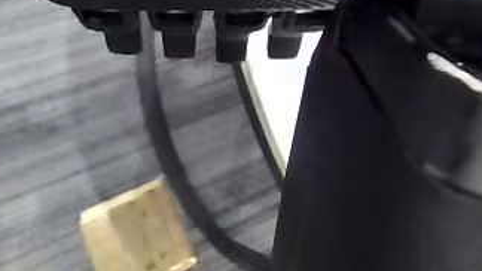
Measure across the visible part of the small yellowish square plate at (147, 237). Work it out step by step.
Physical size ≈ 12.2 cm
Endpoints: (93, 261), (182, 223)
Apparent size = √((182 − 93)² + (261 − 223)²) = 97 px
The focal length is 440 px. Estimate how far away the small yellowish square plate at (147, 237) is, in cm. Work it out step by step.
Distance = focal length × physical size / apparent size = 440 × 12.2 / 97 = 55.3 cm
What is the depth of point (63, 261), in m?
0.556
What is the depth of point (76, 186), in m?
0.571
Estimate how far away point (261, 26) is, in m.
0.117
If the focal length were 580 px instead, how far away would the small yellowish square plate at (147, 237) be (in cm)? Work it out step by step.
Distance = focal length × physical size / apparent size = 580 × 12.2 / 97 = 72.9 cm
